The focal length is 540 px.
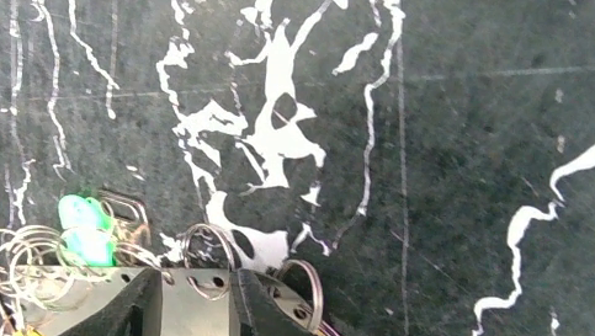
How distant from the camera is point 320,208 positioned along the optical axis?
139mm

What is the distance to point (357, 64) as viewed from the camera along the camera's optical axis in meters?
0.121

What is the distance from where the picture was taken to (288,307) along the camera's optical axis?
152 mm

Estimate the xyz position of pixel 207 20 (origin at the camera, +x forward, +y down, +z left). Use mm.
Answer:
(133, -36, 22)

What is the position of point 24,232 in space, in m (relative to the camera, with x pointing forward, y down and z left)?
(0.202, 0.025, 0.111)

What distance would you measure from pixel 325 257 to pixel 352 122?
1.52 inches

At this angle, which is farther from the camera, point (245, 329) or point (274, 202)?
point (274, 202)

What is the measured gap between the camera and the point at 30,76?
6.63 inches

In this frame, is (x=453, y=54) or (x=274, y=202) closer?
(x=453, y=54)

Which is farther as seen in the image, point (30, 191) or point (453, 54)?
point (30, 191)

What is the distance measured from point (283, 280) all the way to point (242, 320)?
50 mm

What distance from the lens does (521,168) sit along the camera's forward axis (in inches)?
4.53

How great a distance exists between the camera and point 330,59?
12.4 centimetres

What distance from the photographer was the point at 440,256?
12.9 centimetres

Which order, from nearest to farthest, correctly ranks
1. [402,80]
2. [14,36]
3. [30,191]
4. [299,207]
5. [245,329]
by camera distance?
[245,329] < [402,80] < [299,207] < [14,36] < [30,191]

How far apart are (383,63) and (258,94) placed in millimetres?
32

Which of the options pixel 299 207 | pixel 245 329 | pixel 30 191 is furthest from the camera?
pixel 30 191

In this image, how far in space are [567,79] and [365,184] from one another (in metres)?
0.046

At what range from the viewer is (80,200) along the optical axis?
0.584 feet

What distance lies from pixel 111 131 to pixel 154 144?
17 millimetres

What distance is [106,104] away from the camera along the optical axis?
15.8 centimetres

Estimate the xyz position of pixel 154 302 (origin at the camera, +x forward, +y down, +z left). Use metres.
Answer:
(0.141, 0.037, 0.039)
